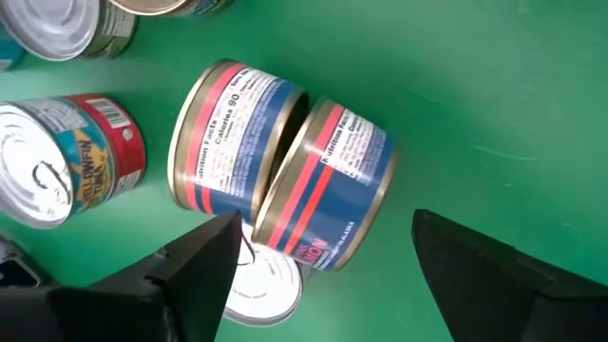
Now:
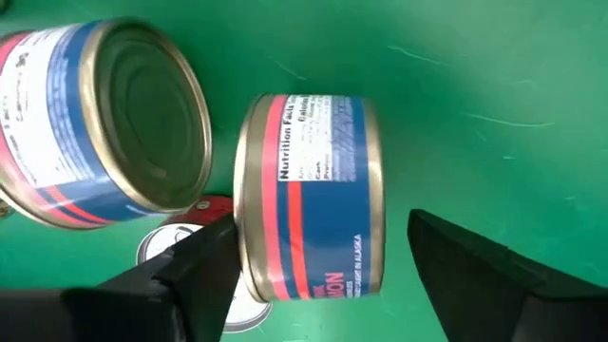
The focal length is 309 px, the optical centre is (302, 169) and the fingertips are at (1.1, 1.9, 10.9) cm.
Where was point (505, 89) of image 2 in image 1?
[505, 128]
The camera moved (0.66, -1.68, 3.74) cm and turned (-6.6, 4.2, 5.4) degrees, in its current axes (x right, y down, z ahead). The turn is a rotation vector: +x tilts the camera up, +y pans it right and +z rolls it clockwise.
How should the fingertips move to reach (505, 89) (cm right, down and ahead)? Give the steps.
Same point in image 1: (505, 128)
Lens distortion: small
Corrected for the turn = (505, 128) rotated by (6.6, -4.2, -5.4) degrees = (472, 76)
Shift in x = 472 - 505 = -33 px
Pixels from centre = 472 - 302 = 170 px
Depth = (focal length × move right - pixels from centre × move ahead) / shift = (309 × 0.66 - 170 × 3.74) / (-33) = (203.94 - 635.8) / (-33) = -431.86 / (-33) = 13.1 cm
Right of the camera = (x - centre x) × depth / focal length = (505 - 302) × 13.1 / 309 = 8.6 cm
Down from the camera = (y - centre y) × depth / focal length = (89 - 169) × 13.1 / 309 = -3.4 cm
From the fingertips = (right, down, depth) - fingertips = (8.6, -3.4, 13.1) - (1.1, 1.9, 10.9) = (7.5, -5.3, 2.2) cm
Between the fingers? no
